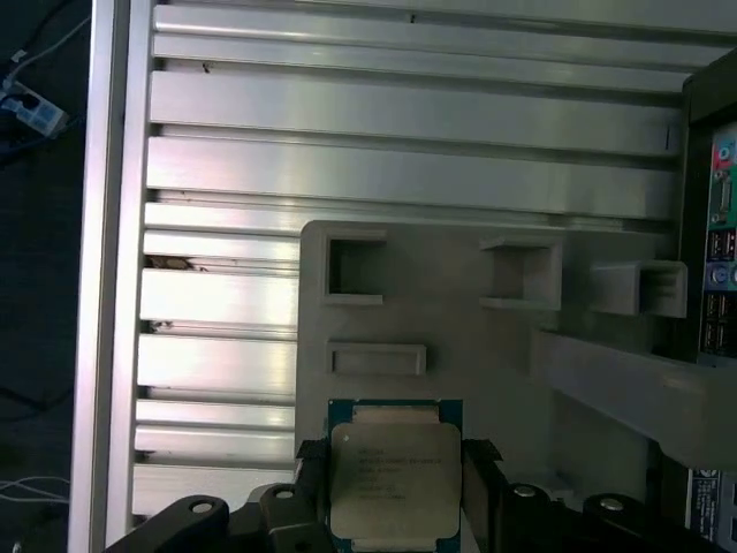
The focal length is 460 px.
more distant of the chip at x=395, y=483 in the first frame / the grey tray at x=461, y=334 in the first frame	The grey tray.
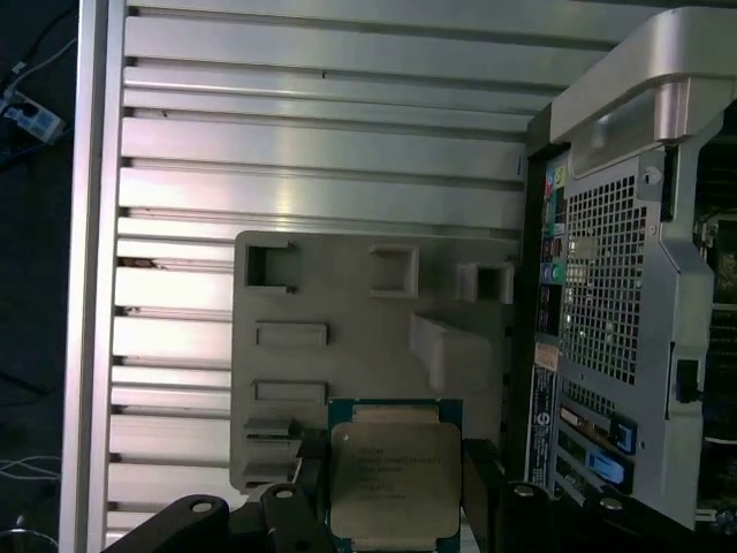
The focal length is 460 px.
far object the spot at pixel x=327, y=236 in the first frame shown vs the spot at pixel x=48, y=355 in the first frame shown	The spot at pixel x=48, y=355 in the first frame shown.
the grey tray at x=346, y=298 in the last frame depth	0.360 m.
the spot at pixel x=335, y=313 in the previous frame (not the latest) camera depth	0.269 m.
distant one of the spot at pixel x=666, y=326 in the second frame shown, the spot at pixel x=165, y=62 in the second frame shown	The spot at pixel x=165, y=62 in the second frame shown.
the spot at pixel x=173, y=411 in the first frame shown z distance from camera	0.275 m.
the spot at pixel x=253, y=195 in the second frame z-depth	0.362 m.
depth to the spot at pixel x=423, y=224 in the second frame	0.368 m.
